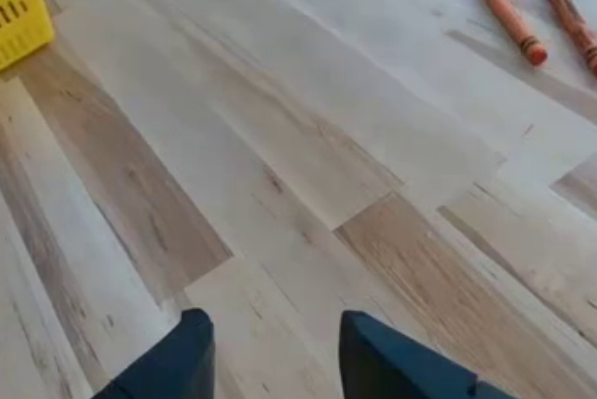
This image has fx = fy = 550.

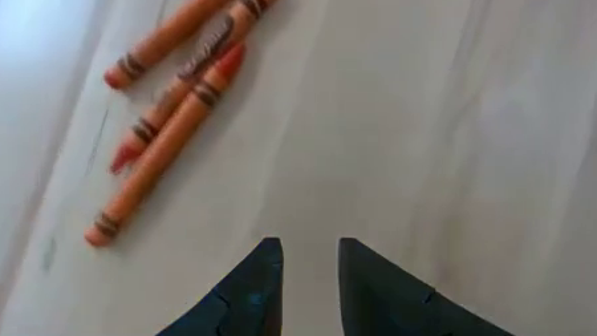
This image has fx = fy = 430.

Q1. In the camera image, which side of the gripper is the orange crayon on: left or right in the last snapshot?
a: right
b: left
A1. b

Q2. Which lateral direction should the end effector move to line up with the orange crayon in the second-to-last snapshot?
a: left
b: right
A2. b

